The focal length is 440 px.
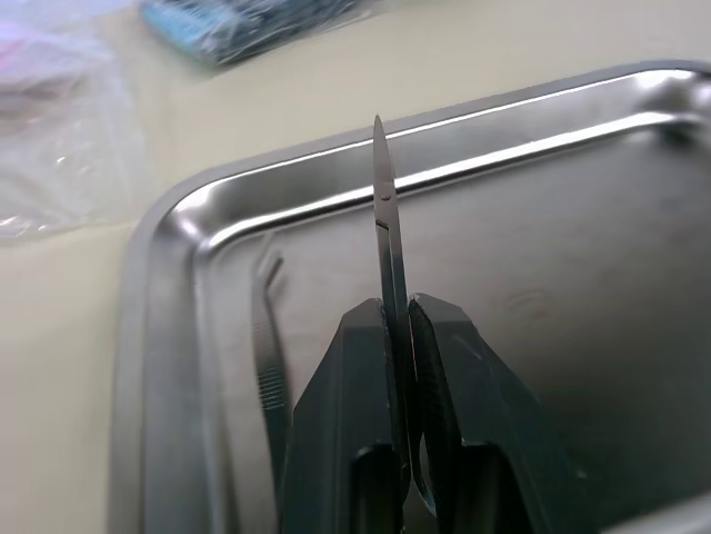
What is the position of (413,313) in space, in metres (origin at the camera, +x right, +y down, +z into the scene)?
(0.011, 0.010, 0.088)

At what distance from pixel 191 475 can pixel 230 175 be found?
128mm

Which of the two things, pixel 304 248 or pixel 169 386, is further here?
pixel 304 248

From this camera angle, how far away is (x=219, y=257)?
0.635 feet

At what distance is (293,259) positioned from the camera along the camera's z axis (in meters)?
0.201

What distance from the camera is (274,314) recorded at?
0.183 m

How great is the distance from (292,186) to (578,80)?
0.504ft

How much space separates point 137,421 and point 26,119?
0.822 ft

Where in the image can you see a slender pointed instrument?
[389,244]

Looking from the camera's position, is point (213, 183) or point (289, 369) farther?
point (213, 183)

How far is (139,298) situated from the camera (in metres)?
0.179

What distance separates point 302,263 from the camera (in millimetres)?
199

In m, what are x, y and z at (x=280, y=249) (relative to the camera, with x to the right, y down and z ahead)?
(-0.035, -0.007, 0.205)

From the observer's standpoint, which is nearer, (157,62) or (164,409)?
(164,409)

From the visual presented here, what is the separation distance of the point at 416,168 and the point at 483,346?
0.516ft

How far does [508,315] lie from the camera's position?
0.559 ft

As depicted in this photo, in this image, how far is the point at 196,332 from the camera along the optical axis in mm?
166

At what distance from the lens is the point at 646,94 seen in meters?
0.222
